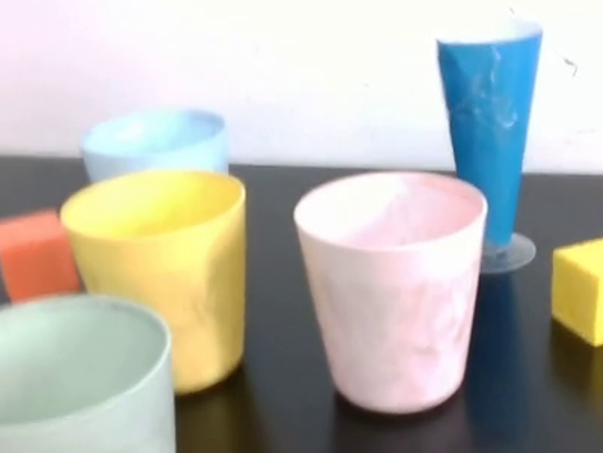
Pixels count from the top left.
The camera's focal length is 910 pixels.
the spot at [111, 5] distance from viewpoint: 27 in.
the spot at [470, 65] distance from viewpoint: 17 in.
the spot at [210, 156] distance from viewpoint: 19 in.
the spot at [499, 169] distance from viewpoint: 19 in.
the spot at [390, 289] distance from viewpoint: 13 in.
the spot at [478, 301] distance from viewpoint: 18 in.
